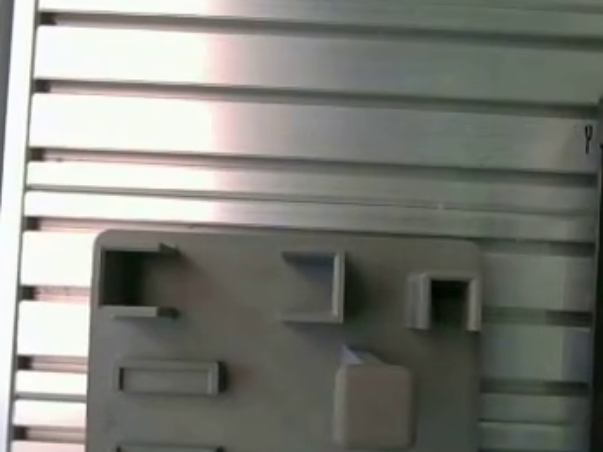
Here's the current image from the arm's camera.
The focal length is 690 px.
[request] Looking at this photo, what's the depth of pixel 376,416?
1: 0.101 metres
2: 0.237 metres
3: 0.155 metres
[reply] 2
[request] Which is closer to the camera if you compare pixel 293,319 and pixel 189,198?
1: pixel 189,198
2: pixel 293,319
[reply] 2
[request] Guess how far pixel 328,449 is from the lens.
1: 0.108 metres
2: 0.372 metres
3: 0.246 metres
4: 0.163 metres
[reply] 2
